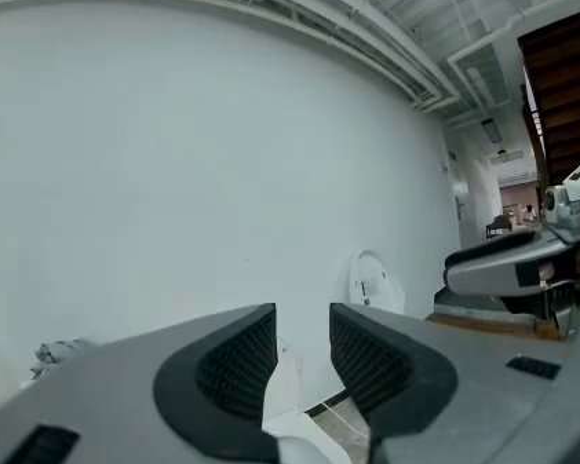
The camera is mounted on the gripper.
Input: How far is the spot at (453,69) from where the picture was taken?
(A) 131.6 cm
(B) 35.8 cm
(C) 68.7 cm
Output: (A)
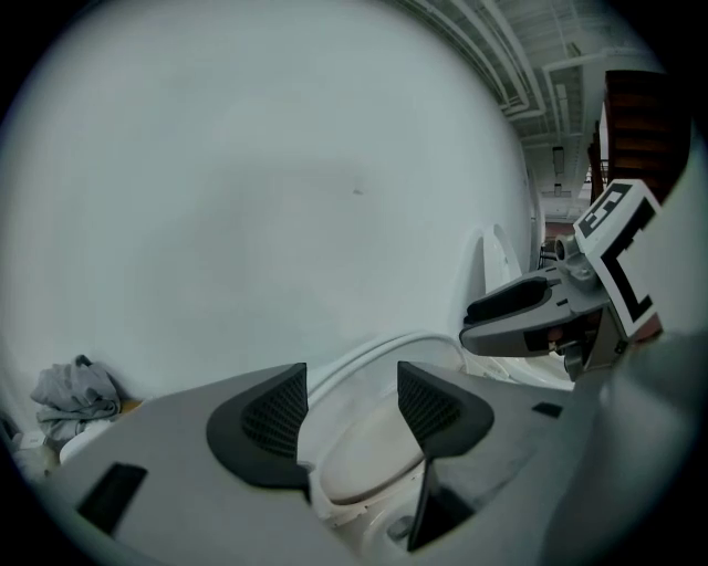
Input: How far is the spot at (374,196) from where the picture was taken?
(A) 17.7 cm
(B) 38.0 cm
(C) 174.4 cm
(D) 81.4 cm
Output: (B)
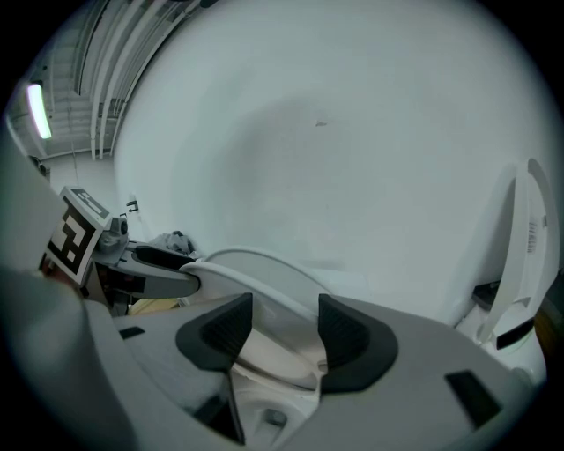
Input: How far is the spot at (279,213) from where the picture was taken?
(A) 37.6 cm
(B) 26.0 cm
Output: (A)
